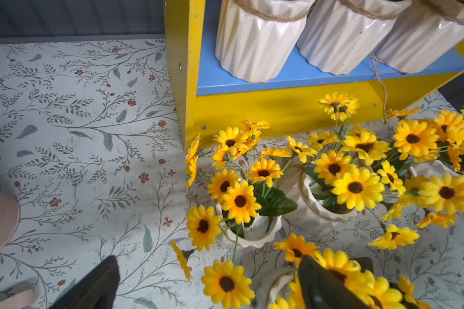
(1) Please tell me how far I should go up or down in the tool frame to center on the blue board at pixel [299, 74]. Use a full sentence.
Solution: On the wrist cam picture, the blue board is away from where the fingers aim, vertically, by 73 mm up.
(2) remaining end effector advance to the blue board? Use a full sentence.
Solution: Ignoring sideways offset, the blue board is ahead of the fingertips along the tool axis by 203 mm.
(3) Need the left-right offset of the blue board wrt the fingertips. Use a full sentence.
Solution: Relative to the jaws, the side-to-side position of the blue board is 122 mm right.
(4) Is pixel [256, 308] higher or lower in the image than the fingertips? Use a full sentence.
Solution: Pixel [256, 308] is lower in the image.
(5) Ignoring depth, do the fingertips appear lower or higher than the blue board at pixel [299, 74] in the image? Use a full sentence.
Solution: The fingertips are lower in the image.
